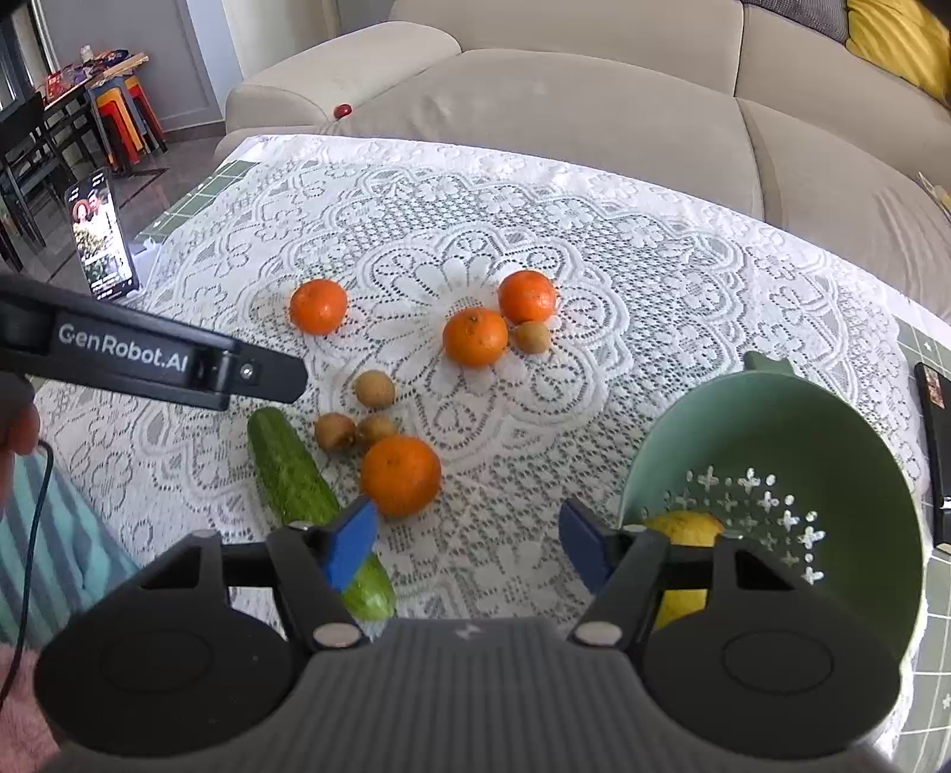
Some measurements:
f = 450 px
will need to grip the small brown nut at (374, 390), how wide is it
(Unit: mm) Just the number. 26
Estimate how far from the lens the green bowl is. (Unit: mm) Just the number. 213
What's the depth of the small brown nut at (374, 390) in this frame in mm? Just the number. 294
